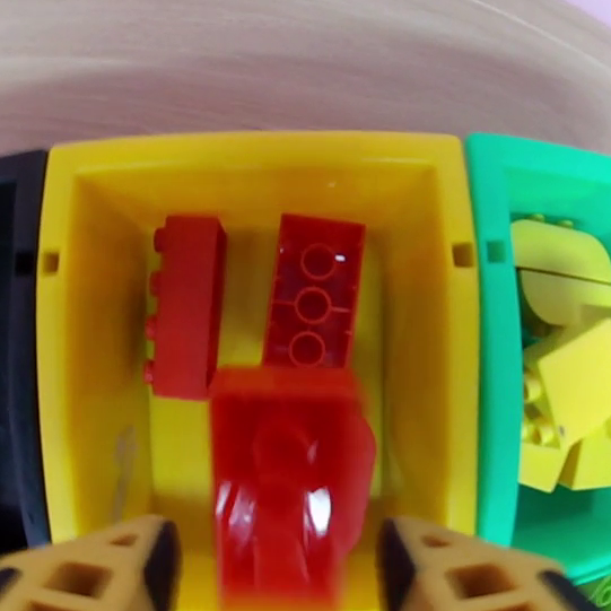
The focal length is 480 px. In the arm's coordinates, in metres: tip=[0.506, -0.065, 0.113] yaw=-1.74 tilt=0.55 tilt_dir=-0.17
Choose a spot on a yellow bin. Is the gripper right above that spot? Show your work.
Yellow bin: pixel (89, 325)
Going straight down, the gripper lands at: (287, 534)
Gap right in the picture: about -0.056 m
Gap up in the picture: about 0.045 m
Picture right, in the arm's axes = (cos(yaw), sin(yaw)) = (cos(-1.74), sin(-1.74)) = (-0.168, -0.986)
Picture up, in the arm's axes = (-sin(yaw), cos(yaw)) = (0.986, -0.168)
Move = gap right * picture right + gap up * picture up = -0.056 * (-0.168, -0.986) + 0.045 * (0.986, -0.168) = (0.054, 0.048) m
New position = tip + move = (0.506, -0.065) + (0.054, 0.048) = (0.560, -0.017) m
Distance to move = sqrt(0.054^2 + 0.048^2) = 0.072 m
Lined up (within 0.02 m)? 0.072 >= 0.02, so no
